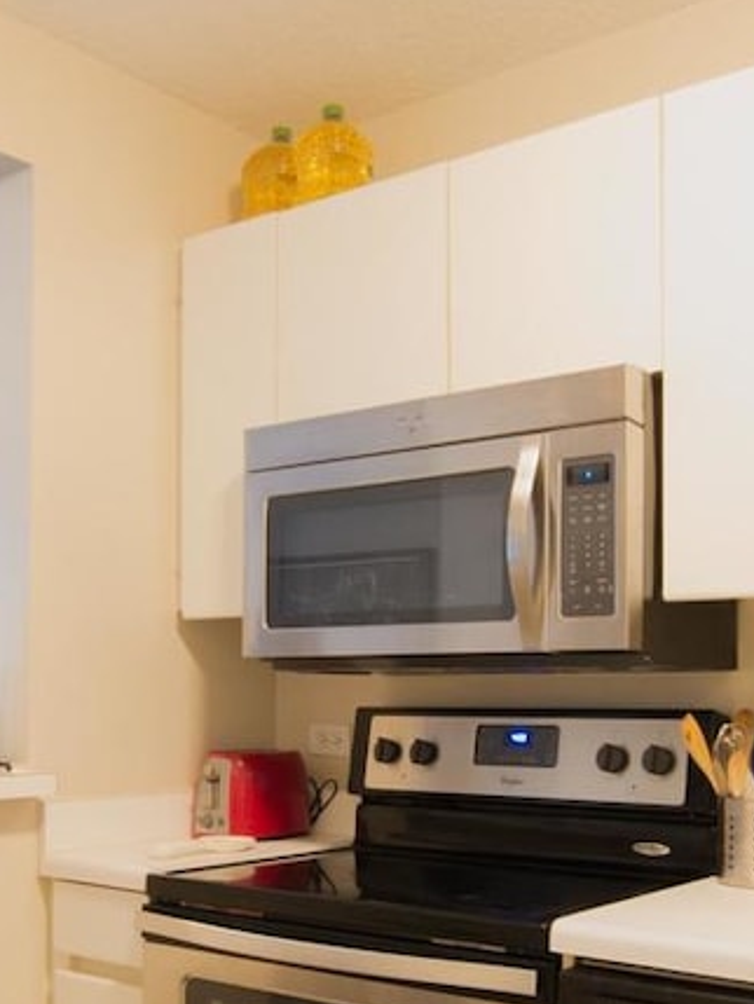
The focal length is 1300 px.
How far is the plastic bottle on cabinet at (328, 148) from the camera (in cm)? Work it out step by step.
Edge pixels: (332, 104), (332, 197)
Physical size ≈ 18.5 cm
Apparent size = 197 − 104 = 93 px
Distance from the camera = focal length × physical size / apparent size = 1300 × 18.5 / 93 = 258.6 cm
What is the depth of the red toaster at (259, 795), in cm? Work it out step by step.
Edge pixels: (194, 795), (311, 795)
Physical size ≈ 23.2 cm
Apparent size = 311 − 194 = 117 px
Distance from the camera = focal length × physical size / apparent size = 1300 × 23.2 / 117 = 257.8 cm
